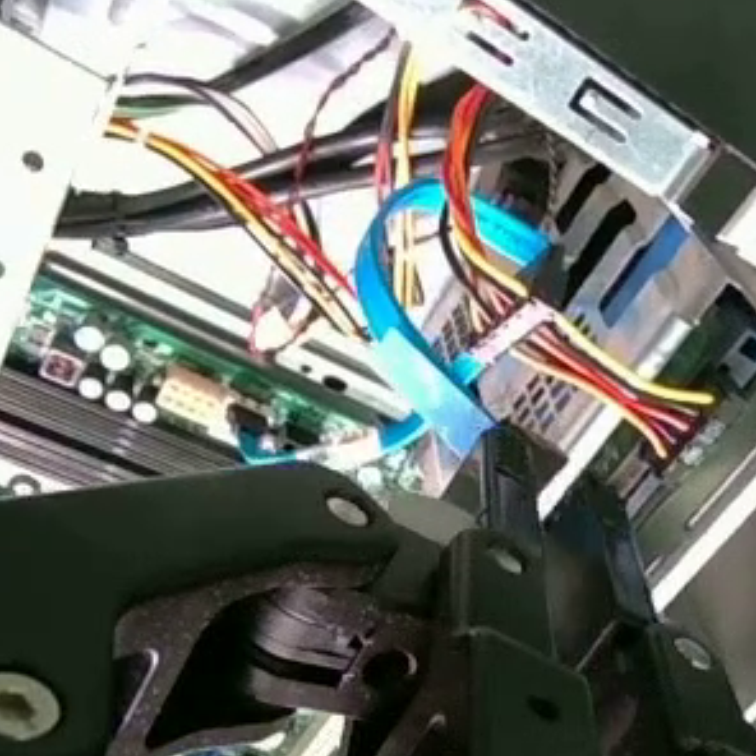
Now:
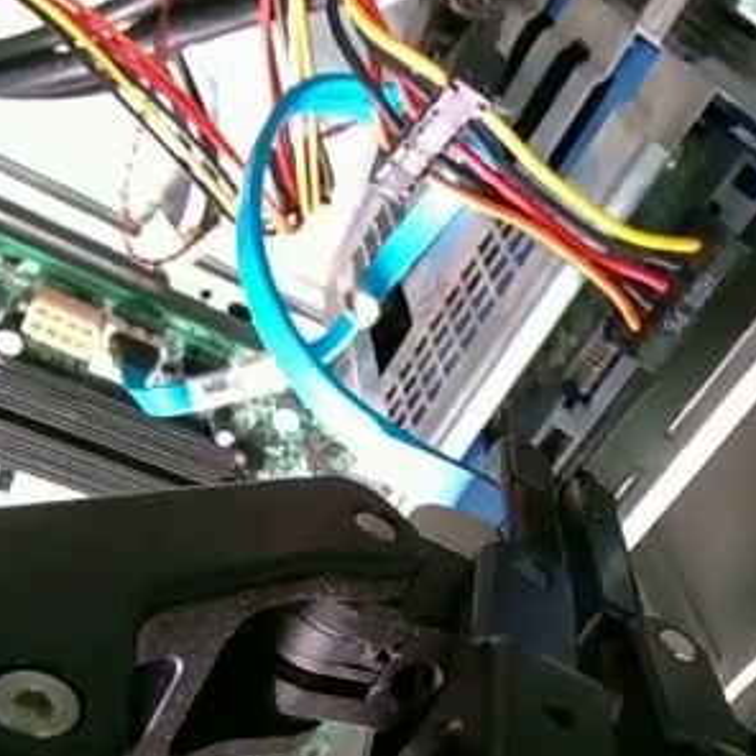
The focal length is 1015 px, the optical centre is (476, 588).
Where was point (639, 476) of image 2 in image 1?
[666, 556]
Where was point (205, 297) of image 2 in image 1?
[305, 371]
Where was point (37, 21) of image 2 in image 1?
[187, 177]
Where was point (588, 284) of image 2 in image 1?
[625, 421]
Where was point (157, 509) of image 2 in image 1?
on the gripper
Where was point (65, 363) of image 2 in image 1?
[188, 427]
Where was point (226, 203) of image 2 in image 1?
[339, 321]
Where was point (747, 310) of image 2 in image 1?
[750, 438]
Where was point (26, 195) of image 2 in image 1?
[164, 291]
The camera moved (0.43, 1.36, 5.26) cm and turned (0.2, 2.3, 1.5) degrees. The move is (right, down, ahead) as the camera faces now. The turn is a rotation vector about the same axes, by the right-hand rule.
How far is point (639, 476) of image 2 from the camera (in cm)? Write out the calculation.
In image 1: (666, 556)
Lens distortion: small
With the camera's turn undone = (666, 556) rotated by (-0.2, -2.3, -1.5) degrees = (623, 555)
Shift in y = 555 - 476 = 79 px
Pixels from centre = 555 - 588 = -33 px
Depth = (focal length * move down - pixels from centre * move ahead) / shift = (1015 * 1.36 - (-33) * 5.26) / 79 = (1380.4 - (-173.58)) / 79 = 1553.98 / 79 = 19.7 cm
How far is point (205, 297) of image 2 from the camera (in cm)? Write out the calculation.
In image 1: (305, 371)
Lens distortion: small
With the camera's turn undone = (305, 371) rotated by (-0.2, -2.3, -1.5) degrees = (257, 378)
Shift in y = 378 - 297 = 81 px
Pixels from centre = 378 - 588 = -210 px
Depth = (focal length * move down - pixels from centre * move ahead) / shift = (1015 * 1.36 - (-210) * 5.26) / 81 = (1380.4 - (-1104.6)) / 81 = 2485 / 81 = 30.7 cm
